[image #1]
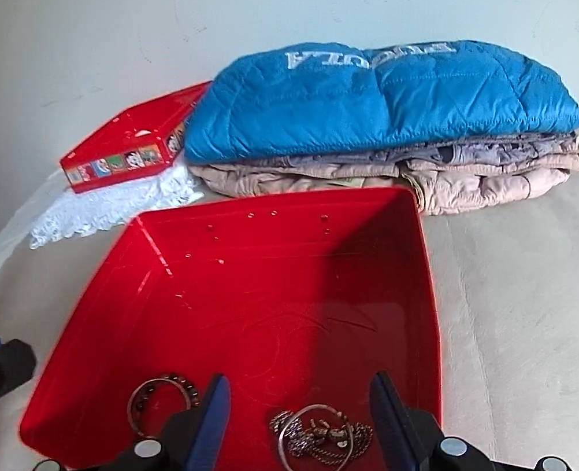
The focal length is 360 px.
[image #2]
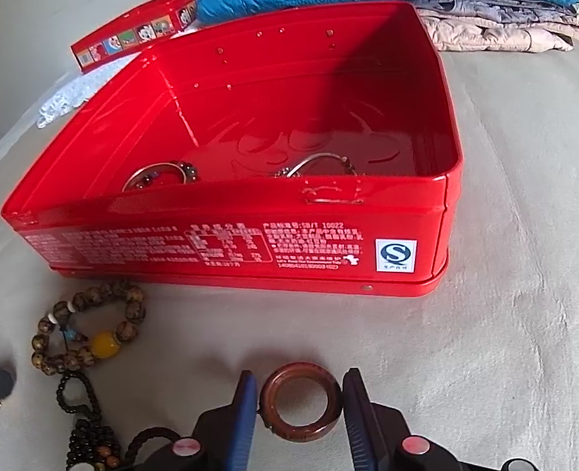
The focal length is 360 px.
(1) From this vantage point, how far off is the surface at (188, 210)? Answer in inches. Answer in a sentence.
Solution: In this image, the depth of the surface at (188, 210) is roughly 5.2 inches.
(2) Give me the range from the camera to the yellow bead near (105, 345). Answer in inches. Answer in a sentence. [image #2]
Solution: The yellow bead near (105, 345) sits 6.2 inches from the camera.
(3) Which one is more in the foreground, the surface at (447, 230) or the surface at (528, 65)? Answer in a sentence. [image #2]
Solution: Between the surface at (528, 65) and the surface at (447, 230), the nearer to the camera turns out to be the surface at (447, 230).
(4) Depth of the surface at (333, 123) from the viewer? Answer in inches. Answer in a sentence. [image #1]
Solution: The distance between the lens and the surface at (333, 123) is 14.2 inches.
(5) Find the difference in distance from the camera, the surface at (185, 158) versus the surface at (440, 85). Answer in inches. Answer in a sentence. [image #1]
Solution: Measured from the camera, the surface at (185, 158) sits behind the surface at (440, 85) by 5.5 inches.
